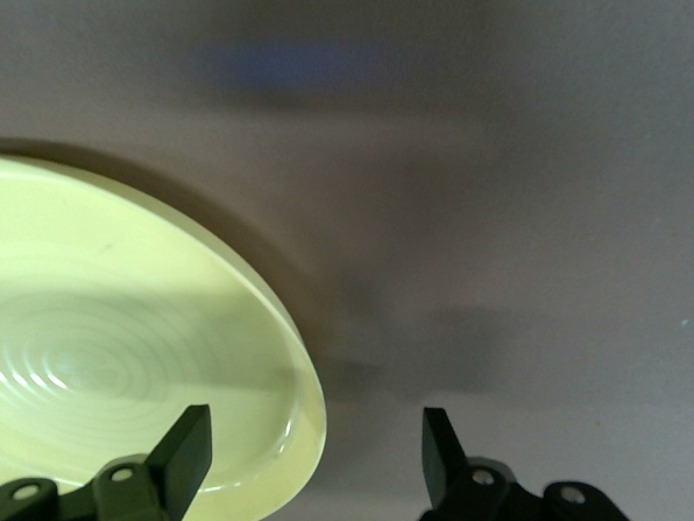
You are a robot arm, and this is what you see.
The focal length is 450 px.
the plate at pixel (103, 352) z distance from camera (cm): 16.5
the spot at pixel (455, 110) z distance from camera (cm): 11.6
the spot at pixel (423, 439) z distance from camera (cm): 14.8
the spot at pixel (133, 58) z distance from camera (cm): 11.2
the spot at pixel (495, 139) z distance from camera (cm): 11.9
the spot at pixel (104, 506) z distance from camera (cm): 9.9
